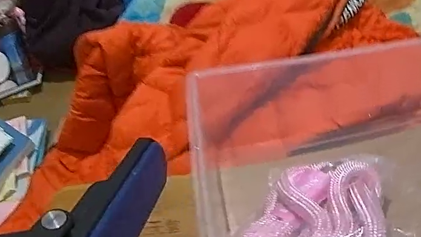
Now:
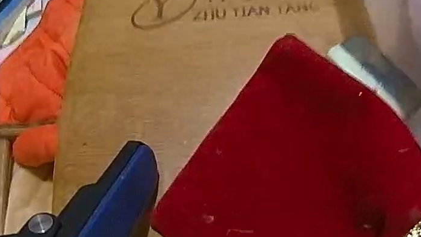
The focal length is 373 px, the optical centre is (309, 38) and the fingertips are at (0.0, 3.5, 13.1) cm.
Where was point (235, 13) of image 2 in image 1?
out of view
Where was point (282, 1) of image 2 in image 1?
[171, 236]
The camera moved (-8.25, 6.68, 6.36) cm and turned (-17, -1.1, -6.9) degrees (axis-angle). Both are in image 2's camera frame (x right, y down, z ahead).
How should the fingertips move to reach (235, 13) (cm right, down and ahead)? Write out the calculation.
Match in image 1: out of view, so can't triangulate
Estimated depth ≈ 16.0 cm
Right of the camera = (x - centre x) * depth / focal length = (235 - 309) * 16.0 / 373 = -3.2 cm
Down from the camera = (y - centre y) * depth / focal length = (13 - 38) * 16.0 / 373 = -1.1 cm
Offset = (right, down, depth) - fingertips = (-3.2, -1.1, 16.0) - (0.0, 3.5, 13.1) = (-3.2, -4.6, 2.9) cm
Would the fingertips close on that exact spot? no
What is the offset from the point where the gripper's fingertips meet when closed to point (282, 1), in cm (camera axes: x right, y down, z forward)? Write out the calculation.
Match in image 1: (171, 236)
Lens distortion: too large to triangulate
Estimated depth ≈ 16.7 cm
Right of the camera = (x - centre x) * depth / focal length = (282 - 309) * 16.7 / 373 = -1.2 cm
Down from the camera = (y - centre y) * depth / focal length = (1 - 38) * 16.7 / 373 = -1.7 cm
Offset = (right, down, depth) - fingertips = (-1.2, -1.7, 16.7) - (0.0, 3.5, 13.1) = (-1.2, -5.2, 3.6) cm
Would the fingertips close on that exact spot? no
